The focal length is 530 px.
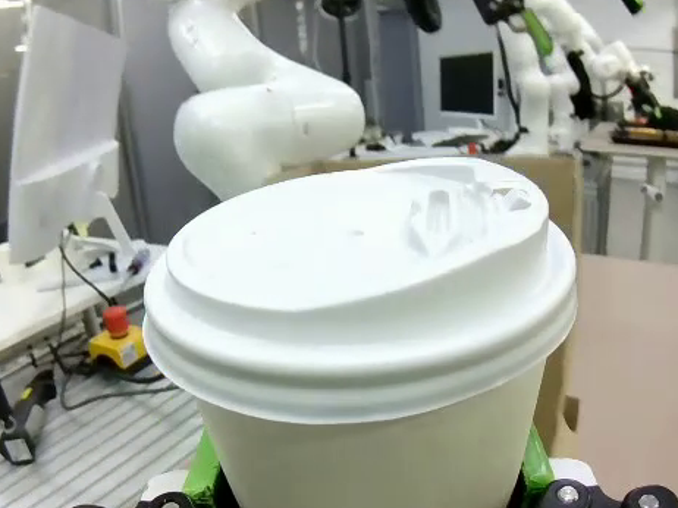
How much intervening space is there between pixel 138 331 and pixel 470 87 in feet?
8.344

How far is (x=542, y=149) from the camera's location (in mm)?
1922

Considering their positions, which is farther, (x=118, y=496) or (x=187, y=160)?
(x=187, y=160)

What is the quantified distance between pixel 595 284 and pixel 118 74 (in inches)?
42.02

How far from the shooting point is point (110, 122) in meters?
1.130

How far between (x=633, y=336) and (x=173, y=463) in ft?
1.733

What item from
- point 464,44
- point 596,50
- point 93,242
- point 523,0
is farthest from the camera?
point 464,44

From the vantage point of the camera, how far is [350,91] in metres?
0.674

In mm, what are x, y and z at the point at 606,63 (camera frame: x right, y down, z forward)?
(1009, -732, 1757)

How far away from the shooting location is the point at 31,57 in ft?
1.928

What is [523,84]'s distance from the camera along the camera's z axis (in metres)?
1.822

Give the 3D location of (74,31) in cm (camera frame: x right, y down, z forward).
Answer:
(-42.6, -36.5, 73.7)

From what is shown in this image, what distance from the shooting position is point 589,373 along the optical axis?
1.377ft

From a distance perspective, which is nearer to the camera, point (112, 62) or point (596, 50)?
point (112, 62)

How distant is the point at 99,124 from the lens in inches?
40.22

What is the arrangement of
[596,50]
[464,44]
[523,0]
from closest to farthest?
[523,0] → [596,50] → [464,44]

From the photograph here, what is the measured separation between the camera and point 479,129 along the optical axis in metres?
2.997

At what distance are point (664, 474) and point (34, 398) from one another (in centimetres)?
76.0

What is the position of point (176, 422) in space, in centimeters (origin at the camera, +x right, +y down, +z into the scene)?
(-21.6, 22.1, 66.0)

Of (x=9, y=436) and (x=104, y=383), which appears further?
(x=104, y=383)

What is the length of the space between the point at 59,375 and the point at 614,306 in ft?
2.665

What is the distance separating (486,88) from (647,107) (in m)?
1.067

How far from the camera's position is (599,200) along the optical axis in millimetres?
1849
